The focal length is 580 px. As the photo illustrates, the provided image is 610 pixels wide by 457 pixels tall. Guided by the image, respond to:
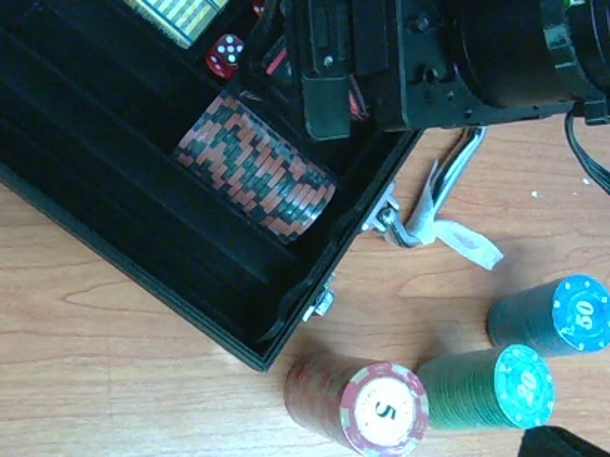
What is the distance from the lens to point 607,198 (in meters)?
0.389

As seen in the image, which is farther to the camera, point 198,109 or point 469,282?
point 469,282

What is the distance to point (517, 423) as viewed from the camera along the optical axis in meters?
0.268

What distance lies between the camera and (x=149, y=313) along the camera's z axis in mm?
276

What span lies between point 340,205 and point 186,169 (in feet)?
0.258

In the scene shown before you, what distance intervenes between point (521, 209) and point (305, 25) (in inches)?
8.80

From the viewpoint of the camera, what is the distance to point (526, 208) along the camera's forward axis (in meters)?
0.365

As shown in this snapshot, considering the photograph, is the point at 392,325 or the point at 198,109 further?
the point at 392,325

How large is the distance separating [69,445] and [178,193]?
0.129m

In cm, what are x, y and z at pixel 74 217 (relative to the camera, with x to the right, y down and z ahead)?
(-10.5, -0.5, 25.7)

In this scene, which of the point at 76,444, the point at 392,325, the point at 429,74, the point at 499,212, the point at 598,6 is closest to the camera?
the point at 598,6

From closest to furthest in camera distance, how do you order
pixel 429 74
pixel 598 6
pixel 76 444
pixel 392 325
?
pixel 598 6 < pixel 429 74 < pixel 76 444 < pixel 392 325

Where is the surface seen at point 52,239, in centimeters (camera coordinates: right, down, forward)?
(-12.0, 0.5, 26.4)

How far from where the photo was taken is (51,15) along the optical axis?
27.1 cm

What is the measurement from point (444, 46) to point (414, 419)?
5.72 inches

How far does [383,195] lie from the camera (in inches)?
11.38

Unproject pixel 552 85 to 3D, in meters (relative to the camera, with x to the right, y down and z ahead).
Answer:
(0.072, -0.042, 0.179)

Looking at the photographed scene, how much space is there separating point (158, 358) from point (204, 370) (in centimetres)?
2.4

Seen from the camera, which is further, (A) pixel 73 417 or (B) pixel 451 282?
(B) pixel 451 282

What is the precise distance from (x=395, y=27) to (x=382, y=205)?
0.419ft

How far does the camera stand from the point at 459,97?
7.81 inches

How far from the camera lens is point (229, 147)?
0.255 metres

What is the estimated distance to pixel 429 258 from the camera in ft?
1.104
